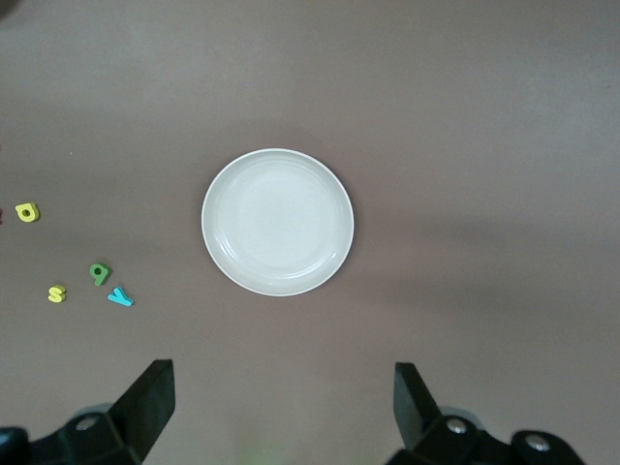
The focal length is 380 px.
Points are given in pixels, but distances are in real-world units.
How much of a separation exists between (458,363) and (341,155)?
1.162 ft

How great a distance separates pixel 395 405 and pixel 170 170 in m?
0.446

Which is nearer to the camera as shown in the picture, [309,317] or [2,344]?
[309,317]

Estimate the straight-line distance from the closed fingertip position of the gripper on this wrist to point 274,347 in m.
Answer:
0.420

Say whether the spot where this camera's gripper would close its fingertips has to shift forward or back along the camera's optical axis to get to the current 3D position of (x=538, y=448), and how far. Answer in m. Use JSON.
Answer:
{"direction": "back", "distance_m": 0.070}

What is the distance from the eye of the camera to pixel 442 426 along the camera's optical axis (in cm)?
10.5

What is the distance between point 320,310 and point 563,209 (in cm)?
35.4

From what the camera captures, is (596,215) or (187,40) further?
(596,215)

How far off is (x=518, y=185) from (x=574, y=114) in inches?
4.10

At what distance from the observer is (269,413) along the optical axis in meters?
0.600

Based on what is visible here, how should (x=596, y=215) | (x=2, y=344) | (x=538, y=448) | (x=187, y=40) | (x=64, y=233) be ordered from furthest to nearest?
(x=2, y=344) > (x=64, y=233) > (x=596, y=215) > (x=187, y=40) > (x=538, y=448)

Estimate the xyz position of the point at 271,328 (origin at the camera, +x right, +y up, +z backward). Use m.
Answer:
(-0.061, -0.141, -0.558)

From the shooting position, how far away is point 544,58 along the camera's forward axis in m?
0.443

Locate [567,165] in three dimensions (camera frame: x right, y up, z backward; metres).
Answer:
(0.325, 0.088, -0.474)

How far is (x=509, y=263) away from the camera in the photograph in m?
0.512

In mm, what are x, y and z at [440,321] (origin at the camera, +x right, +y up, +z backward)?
(184, -126, -540)

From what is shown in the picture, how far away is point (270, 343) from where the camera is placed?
565 millimetres

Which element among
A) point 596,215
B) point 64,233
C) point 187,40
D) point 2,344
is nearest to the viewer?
point 187,40

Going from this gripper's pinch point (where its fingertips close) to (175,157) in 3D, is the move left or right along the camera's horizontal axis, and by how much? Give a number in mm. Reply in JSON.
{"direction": "left", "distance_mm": 170}

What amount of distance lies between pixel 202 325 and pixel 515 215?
468mm

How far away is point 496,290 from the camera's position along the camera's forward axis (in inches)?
20.60

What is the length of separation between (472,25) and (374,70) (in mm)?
123

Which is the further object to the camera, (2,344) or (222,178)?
(2,344)

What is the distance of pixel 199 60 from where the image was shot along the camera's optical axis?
461 mm

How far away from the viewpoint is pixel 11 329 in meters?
0.580

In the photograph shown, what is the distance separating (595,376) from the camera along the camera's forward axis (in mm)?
551

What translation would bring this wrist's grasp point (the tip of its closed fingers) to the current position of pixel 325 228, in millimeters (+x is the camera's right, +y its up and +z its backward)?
(29, 68, -339)
